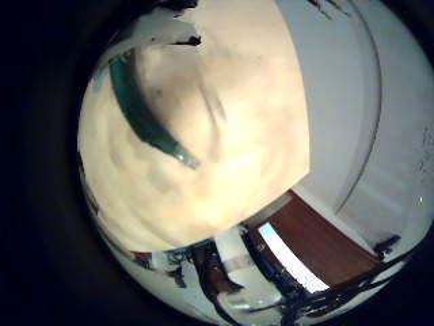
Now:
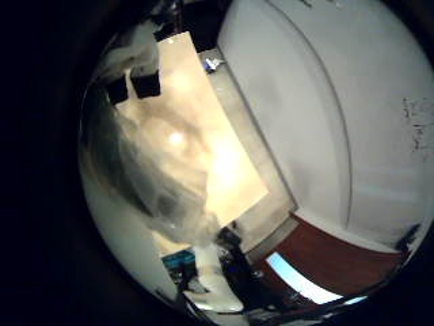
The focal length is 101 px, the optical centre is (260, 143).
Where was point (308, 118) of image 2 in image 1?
[346, 102]
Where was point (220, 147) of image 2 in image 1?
[287, 110]
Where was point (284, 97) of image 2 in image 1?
[326, 71]
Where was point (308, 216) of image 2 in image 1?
[304, 194]
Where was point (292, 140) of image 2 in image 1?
[318, 118]
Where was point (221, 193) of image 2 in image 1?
[272, 173]
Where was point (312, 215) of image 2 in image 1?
[309, 194]
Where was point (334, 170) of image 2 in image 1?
[350, 159]
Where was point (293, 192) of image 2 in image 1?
hidden
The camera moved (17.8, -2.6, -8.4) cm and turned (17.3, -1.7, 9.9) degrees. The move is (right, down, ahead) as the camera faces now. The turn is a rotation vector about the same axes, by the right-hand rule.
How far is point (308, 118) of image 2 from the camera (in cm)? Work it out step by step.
In image 1: (346, 102)
Lens distortion: too large to triangulate
Depth ≈ 58.3 cm
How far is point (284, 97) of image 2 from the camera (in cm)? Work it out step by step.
In image 1: (326, 71)
Lens distortion: too large to triangulate
Depth ≈ 63.2 cm
